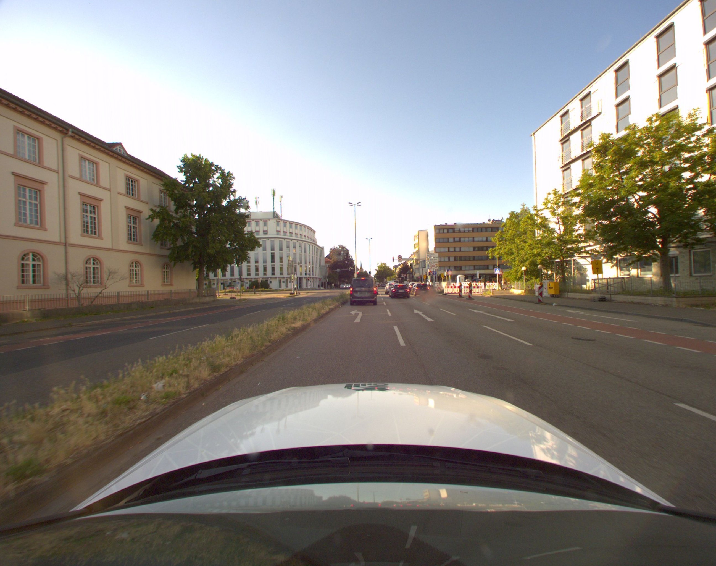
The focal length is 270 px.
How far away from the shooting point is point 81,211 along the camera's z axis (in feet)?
65.6

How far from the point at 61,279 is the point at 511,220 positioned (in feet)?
133

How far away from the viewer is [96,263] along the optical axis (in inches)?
832

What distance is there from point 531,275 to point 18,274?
130 feet

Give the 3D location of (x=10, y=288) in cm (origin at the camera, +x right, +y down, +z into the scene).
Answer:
(-2092, 45, 1589)

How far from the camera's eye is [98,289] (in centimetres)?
2094

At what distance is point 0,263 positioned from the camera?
15518mm

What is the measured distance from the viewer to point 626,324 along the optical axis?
30.2 ft

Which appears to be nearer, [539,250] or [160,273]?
[539,250]

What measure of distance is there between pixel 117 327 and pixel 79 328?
7.21 feet

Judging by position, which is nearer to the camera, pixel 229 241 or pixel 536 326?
pixel 536 326

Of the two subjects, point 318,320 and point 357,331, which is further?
point 318,320

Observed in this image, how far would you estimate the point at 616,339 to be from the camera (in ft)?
22.3

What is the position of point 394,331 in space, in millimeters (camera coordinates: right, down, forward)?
(977, 1530, 8308)

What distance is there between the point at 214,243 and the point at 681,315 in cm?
3090

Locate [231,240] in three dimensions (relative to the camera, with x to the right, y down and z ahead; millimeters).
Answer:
(-13179, -4107, 26910)

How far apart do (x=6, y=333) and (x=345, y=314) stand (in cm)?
1369

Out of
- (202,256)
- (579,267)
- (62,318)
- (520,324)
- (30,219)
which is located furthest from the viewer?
(202,256)

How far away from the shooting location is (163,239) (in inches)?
941

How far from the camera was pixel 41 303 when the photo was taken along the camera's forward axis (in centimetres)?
1731

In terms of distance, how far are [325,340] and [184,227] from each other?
24824 millimetres

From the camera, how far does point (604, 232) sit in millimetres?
15499

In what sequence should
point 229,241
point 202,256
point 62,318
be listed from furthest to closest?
point 229,241 > point 202,256 > point 62,318
